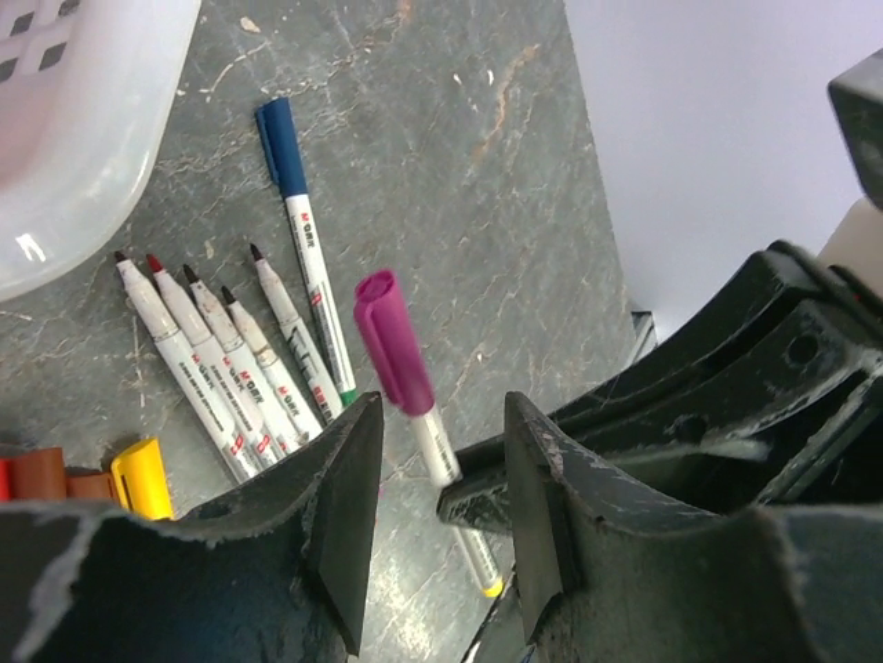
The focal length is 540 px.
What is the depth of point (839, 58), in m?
0.457
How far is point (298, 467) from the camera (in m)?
0.091
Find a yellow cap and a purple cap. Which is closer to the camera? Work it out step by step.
Yellow cap: at (140, 475), depth ≈ 17.7 cm
Purple cap: at (381, 310), depth ≈ 13.3 cm
Compare the depths: 13.3 < 17.7
Closer: purple cap
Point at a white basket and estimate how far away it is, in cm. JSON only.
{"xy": [90, 68], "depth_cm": 8.9}
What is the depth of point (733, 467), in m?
0.145
